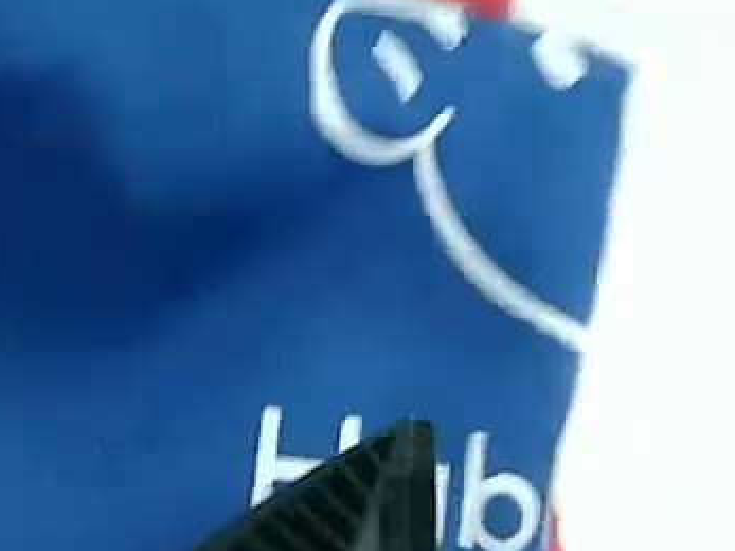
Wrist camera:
<question>How far would I have to move to get from the spot at (x=619, y=503) to the blue shirt at (x=106, y=234) in a straight line?</question>
<answer>123 millimeters.</answer>
<question>Estimate how far the spot at (x=727, y=257) lies from the spot at (x=623, y=316) in the physical scene.</question>
<answer>27 millimeters.</answer>
<question>What's the range from the camera to the spot at (x=727, y=257)?</question>
<answer>203 millimeters.</answer>
<question>is the spot at (x=613, y=437) further away than 100 millimeters from cam</question>
<answer>Yes.</answer>
<question>Looking at this photo, what's the depth of the blue shirt at (x=106, y=234)?</question>
<answer>162 millimeters.</answer>
<question>How much distance separates the camera from the spot at (x=619, y=503)?</question>
<answer>208 millimeters.</answer>
<question>Is the spot at (x=714, y=418) nearer the camera than the spot at (x=452, y=289), or is it the reverse?</question>
<answer>The spot at (x=452, y=289).</answer>
